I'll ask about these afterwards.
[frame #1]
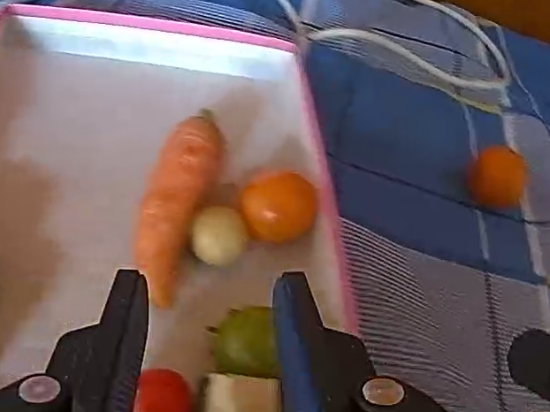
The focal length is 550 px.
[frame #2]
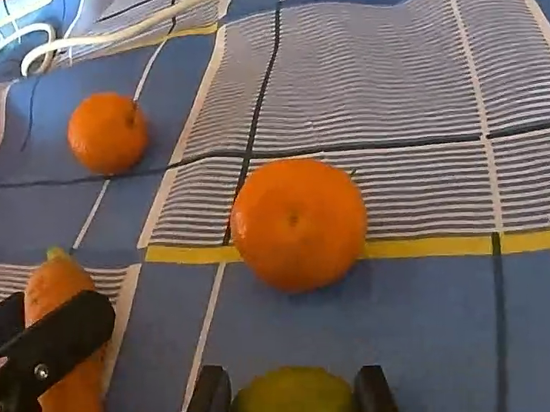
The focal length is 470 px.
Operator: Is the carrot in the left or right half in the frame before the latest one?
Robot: left
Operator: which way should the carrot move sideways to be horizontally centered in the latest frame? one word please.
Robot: right
